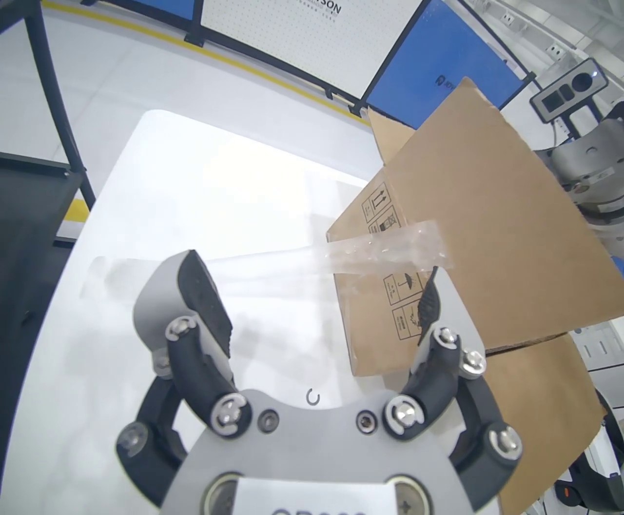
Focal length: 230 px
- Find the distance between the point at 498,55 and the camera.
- 1.933m.
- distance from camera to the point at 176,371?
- 0.065m.
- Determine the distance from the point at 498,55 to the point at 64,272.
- 3.176m.
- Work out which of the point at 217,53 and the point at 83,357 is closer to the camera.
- The point at 83,357.
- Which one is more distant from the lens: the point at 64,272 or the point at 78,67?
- The point at 78,67.
